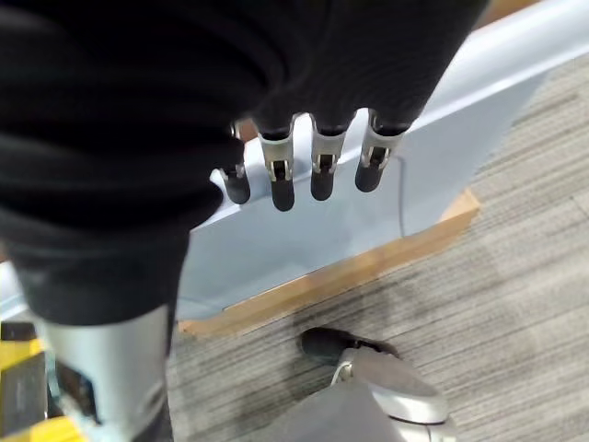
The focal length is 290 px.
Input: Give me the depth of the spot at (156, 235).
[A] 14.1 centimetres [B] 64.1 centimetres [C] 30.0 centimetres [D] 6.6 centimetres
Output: [D]
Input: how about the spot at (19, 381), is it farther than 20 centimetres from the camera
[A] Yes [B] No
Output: [A]
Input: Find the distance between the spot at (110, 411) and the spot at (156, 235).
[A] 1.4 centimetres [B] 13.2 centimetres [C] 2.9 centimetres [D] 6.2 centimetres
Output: [D]
